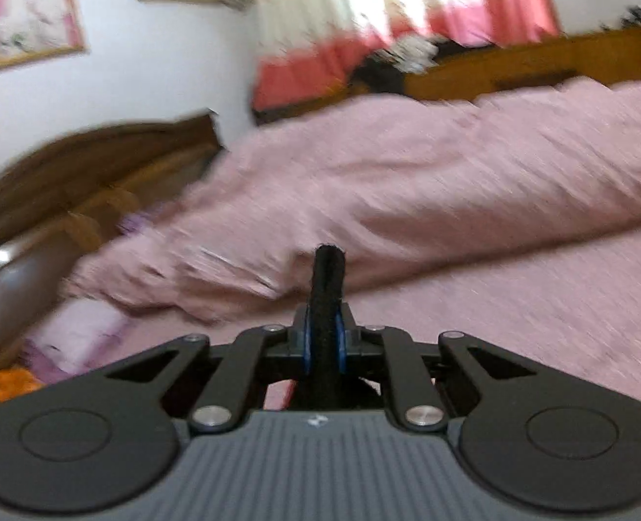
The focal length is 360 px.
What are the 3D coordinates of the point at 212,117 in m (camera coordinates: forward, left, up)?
(2.096, 0.687, 0.891)

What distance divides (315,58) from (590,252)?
7.854 ft

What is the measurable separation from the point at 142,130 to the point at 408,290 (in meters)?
1.632

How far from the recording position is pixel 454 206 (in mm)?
574

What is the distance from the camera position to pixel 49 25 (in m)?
1.103

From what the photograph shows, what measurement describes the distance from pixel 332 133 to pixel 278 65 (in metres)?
1.619

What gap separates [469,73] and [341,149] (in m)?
1.375

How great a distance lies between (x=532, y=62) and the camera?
1656 mm

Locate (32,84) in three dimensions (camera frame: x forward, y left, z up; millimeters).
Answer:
(1098, 1306, 748)

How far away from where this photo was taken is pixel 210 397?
2.52 inches

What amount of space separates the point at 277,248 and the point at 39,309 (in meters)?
0.968

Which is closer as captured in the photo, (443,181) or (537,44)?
(443,181)

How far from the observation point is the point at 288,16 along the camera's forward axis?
7.375ft

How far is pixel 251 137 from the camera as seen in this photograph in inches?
54.55

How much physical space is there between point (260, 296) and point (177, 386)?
700 millimetres

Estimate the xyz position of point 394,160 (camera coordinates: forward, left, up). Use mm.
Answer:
(892, -191, 253)

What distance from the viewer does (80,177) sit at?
133.0 centimetres

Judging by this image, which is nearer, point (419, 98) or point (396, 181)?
point (396, 181)

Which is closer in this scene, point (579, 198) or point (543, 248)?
point (579, 198)

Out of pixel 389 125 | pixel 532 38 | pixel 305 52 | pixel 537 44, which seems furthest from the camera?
pixel 305 52

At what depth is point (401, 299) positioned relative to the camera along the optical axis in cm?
62.7

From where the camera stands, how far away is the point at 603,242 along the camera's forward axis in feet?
1.614

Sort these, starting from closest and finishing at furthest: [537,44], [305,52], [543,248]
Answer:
[543,248] → [537,44] → [305,52]
